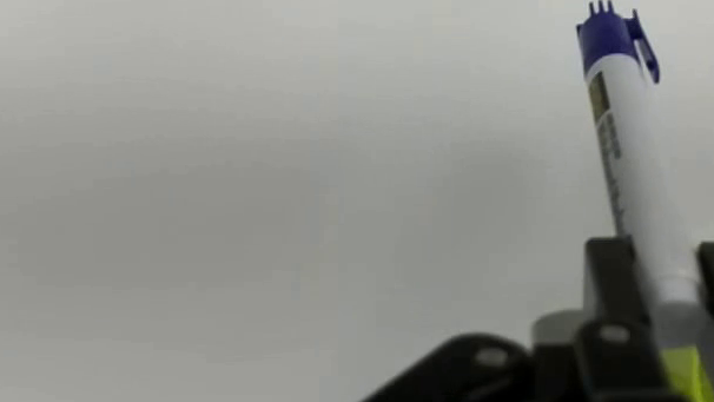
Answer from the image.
camera distance: the spot at <400, 46> less than the blue-capped white marker at <641, 156>?
1. Yes
2. No
2.
Work out whether the spot at <628, 71> or the spot at <182, 357> is the more distant one.
1. the spot at <628, 71>
2. the spot at <182, 357>
2.
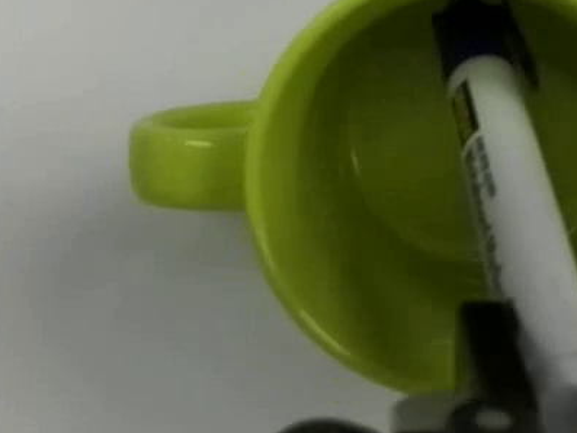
camera distance: the blue marker at <518, 185> less than the spot at <287, 372>?
1. No
2. Yes
2.
Work out whether the mug at <308, 227> or the spot at <211, 231> is the more distant one.
1. the spot at <211, 231>
2. the mug at <308, 227>
1.
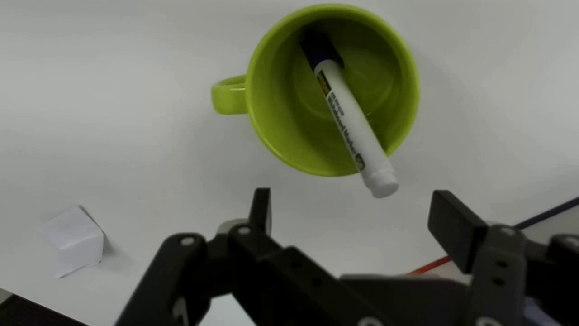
camera distance: the blue marker at <348, 117> less than the spot at <240, 213>?
1. Yes
2. No
1.
Work out whether the spot at <291, 237> or the spot at <378, 122> is the more distant one.
1. the spot at <291, 237>
2. the spot at <378, 122>
1.
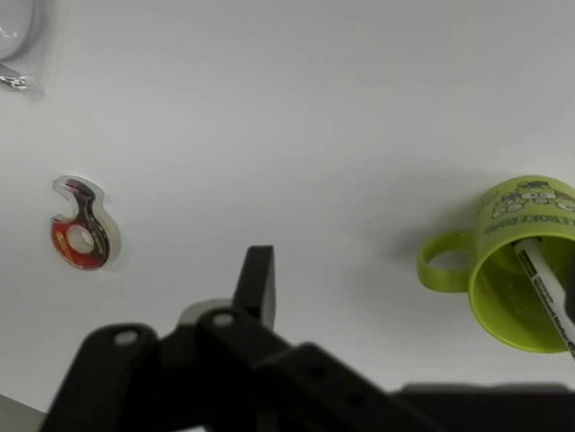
camera distance: the white barrel at <551, 296> less than the tape dispenser at <83, 225>?
1. Yes
2. No
1.
Work out whether the spot at <168, 200> or the spot at <373, 85> is the more distant one.
1. the spot at <168, 200>
2. the spot at <373, 85>
1.
